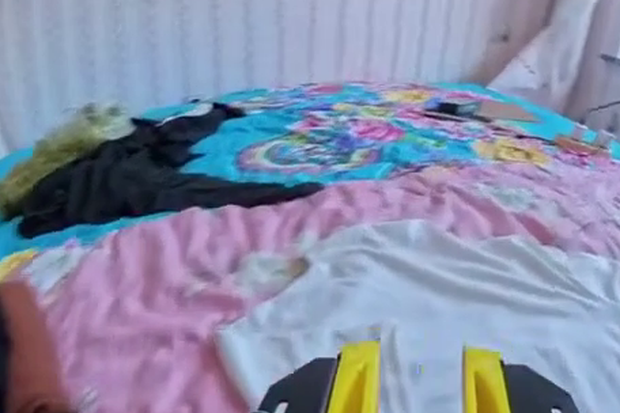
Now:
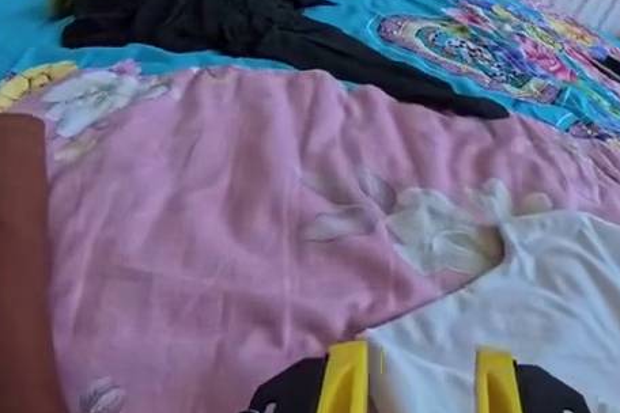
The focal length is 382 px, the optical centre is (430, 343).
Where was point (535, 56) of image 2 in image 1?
[364, 132]
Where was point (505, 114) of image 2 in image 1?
[322, 187]
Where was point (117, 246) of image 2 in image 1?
[88, 329]
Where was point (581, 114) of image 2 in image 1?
[399, 160]
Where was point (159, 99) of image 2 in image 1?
[97, 255]
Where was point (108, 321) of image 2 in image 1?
[88, 362]
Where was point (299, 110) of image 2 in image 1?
[180, 236]
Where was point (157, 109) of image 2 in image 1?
[96, 261]
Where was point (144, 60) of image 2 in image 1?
[82, 235]
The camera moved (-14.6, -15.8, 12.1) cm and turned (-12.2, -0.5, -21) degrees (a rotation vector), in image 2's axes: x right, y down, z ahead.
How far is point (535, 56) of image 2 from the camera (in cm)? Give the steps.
In image 1: (364, 132)
Lens distortion: too large to triangulate
Depth by eye ≈ 66.4 cm
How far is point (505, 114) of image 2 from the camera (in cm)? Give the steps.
In image 1: (322, 187)
Lens distortion: too large to triangulate
Depth by eye ≈ 42.3 cm
